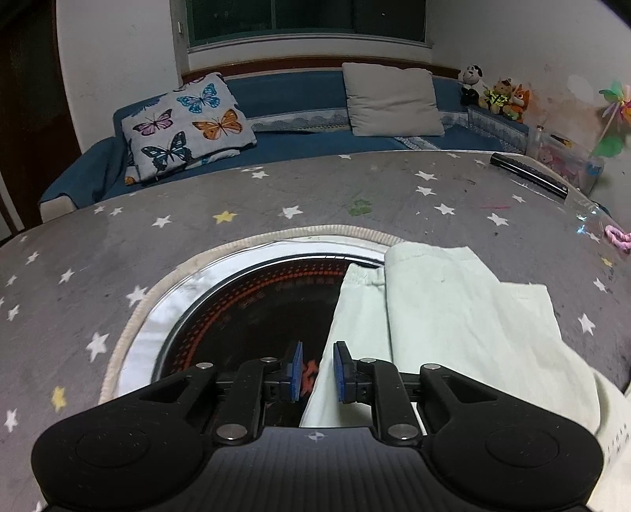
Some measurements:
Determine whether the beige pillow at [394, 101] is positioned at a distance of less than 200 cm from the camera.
Yes.
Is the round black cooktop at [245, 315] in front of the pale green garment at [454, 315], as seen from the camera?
No.
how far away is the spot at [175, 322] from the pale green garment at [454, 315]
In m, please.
Just about 0.208 m.
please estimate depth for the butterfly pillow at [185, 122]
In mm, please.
I'd say 1164 mm.
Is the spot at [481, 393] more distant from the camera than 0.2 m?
No.
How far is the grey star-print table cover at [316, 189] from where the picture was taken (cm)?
Roughly 34.8 cm.
